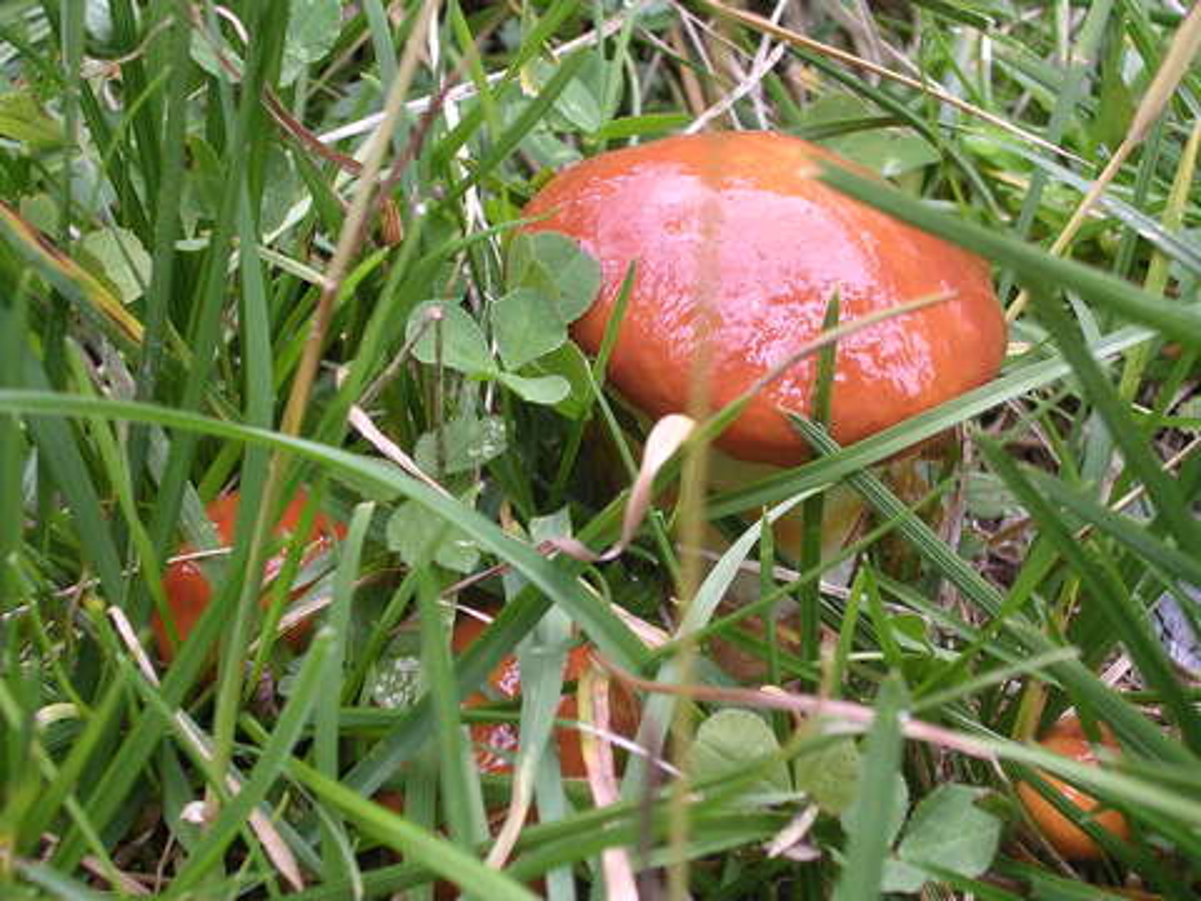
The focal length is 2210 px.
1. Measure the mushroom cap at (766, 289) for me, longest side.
0.073 m
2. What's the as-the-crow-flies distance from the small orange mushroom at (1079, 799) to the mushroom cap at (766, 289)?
0.087 m
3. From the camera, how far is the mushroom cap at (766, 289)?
0.323 m
